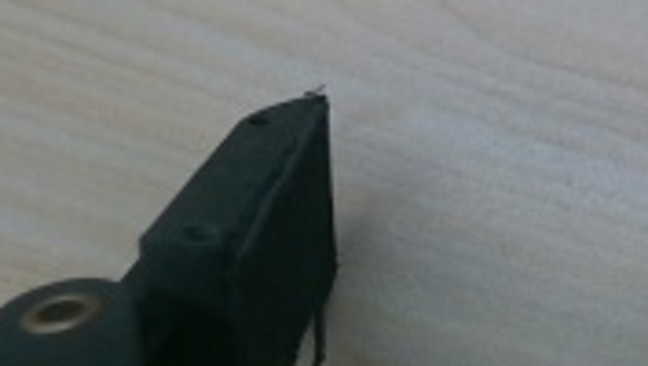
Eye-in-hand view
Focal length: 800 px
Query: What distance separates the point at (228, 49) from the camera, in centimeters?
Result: around 12.7 cm
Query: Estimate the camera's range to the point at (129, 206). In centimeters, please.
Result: around 11.9 cm
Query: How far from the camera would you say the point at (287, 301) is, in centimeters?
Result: around 7.9 cm
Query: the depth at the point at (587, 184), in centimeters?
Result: around 10.7 cm
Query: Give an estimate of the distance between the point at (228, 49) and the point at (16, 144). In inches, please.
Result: around 1.3 in
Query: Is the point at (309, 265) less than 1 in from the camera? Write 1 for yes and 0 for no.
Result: 0
